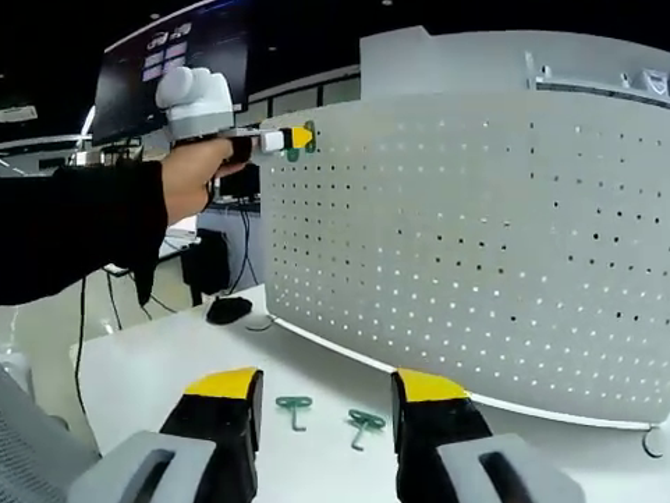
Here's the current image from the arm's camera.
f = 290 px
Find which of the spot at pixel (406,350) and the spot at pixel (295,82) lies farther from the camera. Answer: The spot at pixel (295,82)
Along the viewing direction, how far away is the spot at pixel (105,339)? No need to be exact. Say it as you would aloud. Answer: Forty-one centimetres
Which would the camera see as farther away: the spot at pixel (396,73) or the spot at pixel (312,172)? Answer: The spot at pixel (396,73)
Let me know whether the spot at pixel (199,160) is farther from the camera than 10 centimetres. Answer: Yes
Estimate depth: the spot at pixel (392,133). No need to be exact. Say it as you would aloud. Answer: Thirty-three centimetres
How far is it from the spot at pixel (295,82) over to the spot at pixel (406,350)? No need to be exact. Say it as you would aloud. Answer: Four hundred forty-nine centimetres
